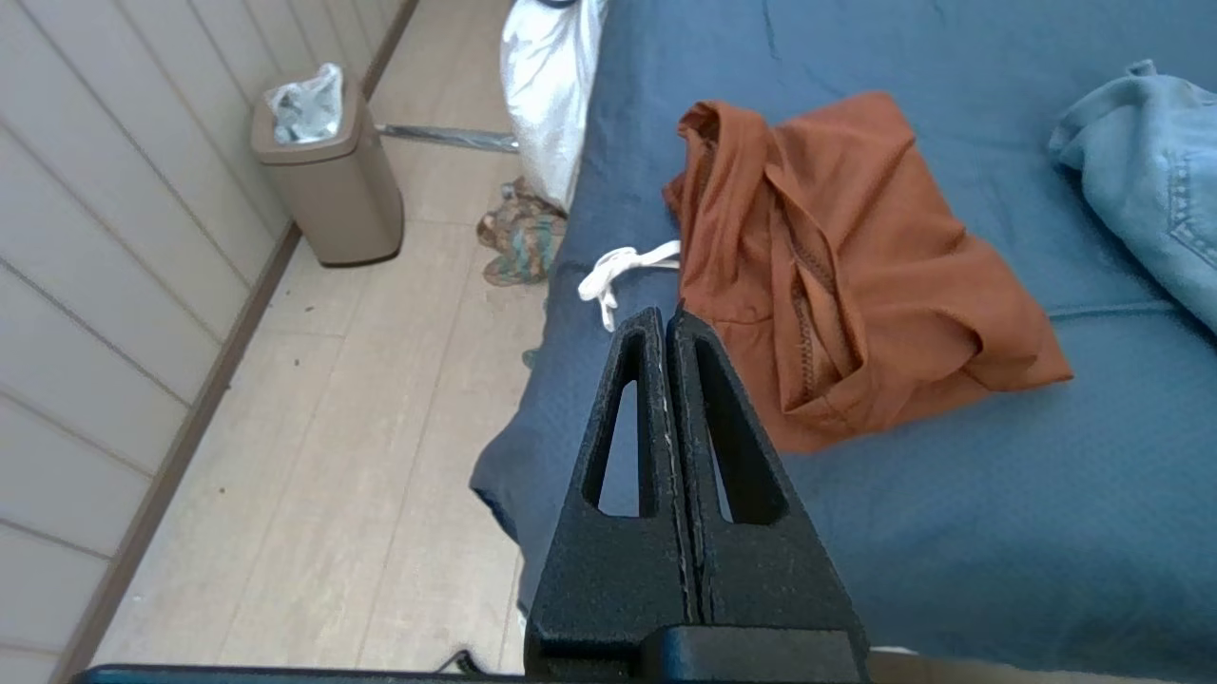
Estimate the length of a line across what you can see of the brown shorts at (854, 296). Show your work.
Real size ≈ 26.6 cm
Edges: (727, 105), (933, 414)
Size in the image = √((933 - 727)² + (414 - 105)²) = 371 px
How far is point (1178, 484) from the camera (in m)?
0.411
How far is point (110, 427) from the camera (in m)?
0.926
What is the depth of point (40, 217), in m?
0.778
